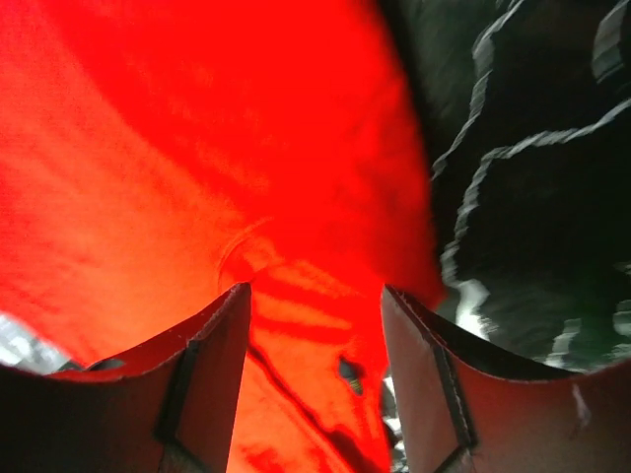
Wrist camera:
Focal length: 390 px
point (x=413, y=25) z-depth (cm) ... 10.1
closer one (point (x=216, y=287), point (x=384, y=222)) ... point (x=384, y=222)
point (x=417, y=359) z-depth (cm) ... 9.6
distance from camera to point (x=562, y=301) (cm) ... 12.2
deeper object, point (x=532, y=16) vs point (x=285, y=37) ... point (x=285, y=37)
